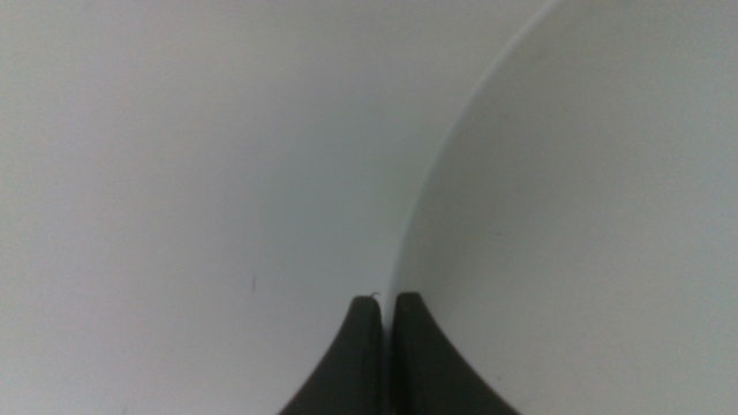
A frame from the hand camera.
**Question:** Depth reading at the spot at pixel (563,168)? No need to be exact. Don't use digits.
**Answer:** Five inches

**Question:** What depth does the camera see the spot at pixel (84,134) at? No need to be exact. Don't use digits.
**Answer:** Five inches

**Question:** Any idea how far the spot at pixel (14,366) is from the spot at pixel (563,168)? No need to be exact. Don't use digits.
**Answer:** Six inches

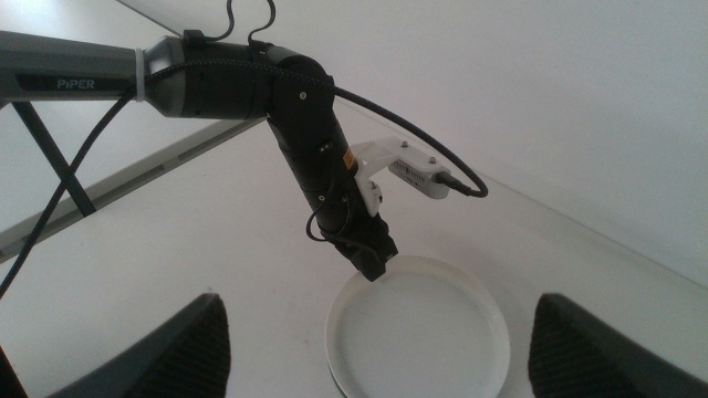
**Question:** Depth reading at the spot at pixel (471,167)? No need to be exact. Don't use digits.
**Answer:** Twenty-nine inches

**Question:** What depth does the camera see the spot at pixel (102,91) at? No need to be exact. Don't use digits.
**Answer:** Thirteen inches

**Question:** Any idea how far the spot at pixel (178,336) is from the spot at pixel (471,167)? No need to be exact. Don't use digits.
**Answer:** Twenty-six inches

